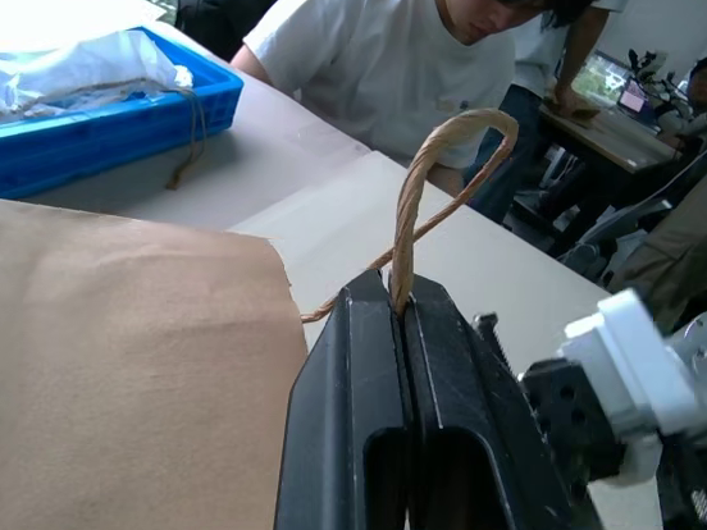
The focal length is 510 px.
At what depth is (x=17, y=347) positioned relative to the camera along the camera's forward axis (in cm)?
13.3

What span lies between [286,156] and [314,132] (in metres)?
0.111

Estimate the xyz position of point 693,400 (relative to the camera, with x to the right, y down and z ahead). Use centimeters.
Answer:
(12.0, 4.8, 17.7)

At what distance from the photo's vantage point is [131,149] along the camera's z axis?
42.0 cm

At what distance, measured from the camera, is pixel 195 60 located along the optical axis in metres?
0.520

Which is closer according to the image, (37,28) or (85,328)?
(85,328)

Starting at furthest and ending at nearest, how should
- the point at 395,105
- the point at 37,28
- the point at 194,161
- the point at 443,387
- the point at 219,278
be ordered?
the point at 395,105 > the point at 194,161 > the point at 37,28 > the point at 219,278 > the point at 443,387

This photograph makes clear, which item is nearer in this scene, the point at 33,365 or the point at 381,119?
the point at 33,365

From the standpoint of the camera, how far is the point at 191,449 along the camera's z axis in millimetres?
123

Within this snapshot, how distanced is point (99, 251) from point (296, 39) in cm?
68.8

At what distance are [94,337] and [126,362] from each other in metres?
0.013

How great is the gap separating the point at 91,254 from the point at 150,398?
5.8cm

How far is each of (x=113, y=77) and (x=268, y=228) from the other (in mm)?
176

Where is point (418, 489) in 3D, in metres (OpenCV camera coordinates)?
(0.008, 0.029, 0.064)

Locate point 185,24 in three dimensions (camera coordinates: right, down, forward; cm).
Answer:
(-28.6, -40.8, 83.4)

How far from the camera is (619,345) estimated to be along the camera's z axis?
0.626ft

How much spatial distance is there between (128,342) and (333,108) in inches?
30.79

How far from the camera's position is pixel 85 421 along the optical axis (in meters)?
0.122

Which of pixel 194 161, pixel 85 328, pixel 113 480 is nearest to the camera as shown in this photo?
pixel 113 480

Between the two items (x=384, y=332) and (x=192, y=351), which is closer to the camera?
(x=384, y=332)

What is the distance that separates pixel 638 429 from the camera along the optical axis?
0.612 ft

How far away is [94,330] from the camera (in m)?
0.140

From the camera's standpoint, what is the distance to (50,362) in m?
0.132
